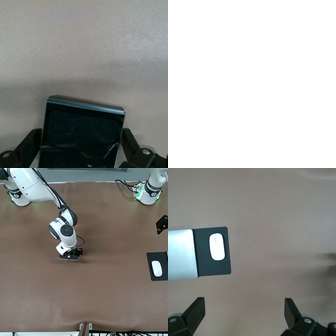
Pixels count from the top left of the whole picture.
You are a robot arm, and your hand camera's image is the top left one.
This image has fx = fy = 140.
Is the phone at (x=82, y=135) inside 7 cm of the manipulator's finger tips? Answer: yes
